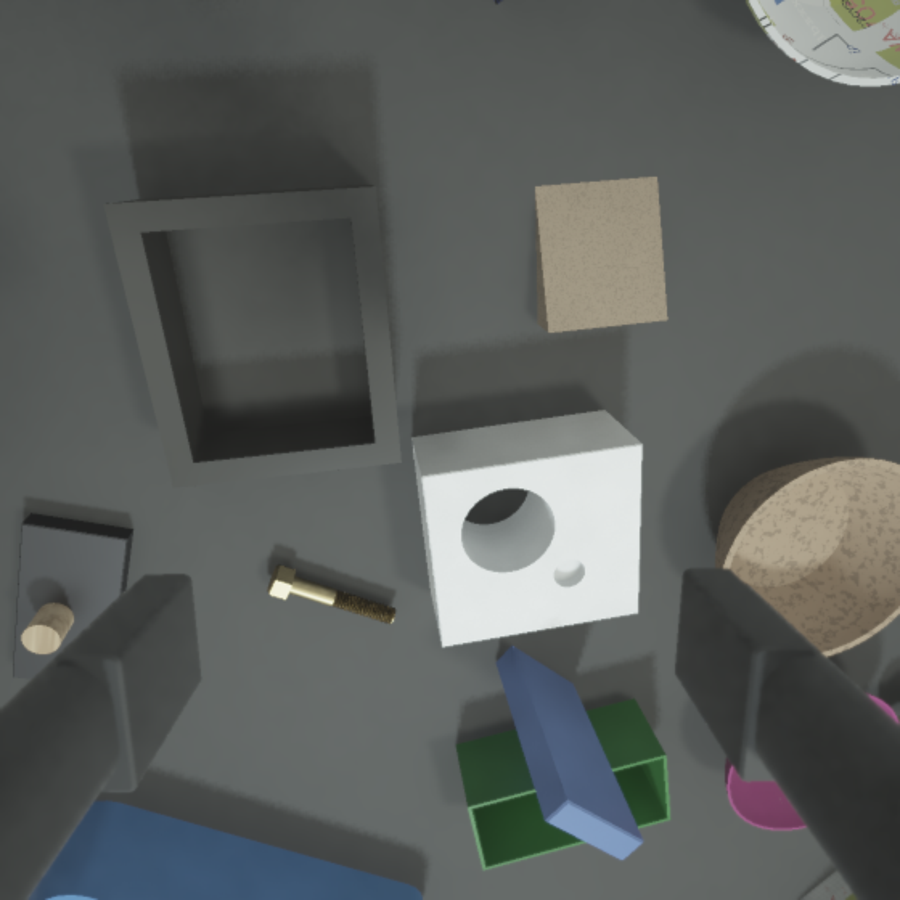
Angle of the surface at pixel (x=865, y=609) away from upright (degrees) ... 23°
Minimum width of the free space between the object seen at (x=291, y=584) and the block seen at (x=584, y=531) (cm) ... 1.7 cm
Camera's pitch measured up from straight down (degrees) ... 24°
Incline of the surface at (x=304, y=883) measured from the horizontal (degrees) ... 90°
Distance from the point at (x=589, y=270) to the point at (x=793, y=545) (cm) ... 17.1 cm
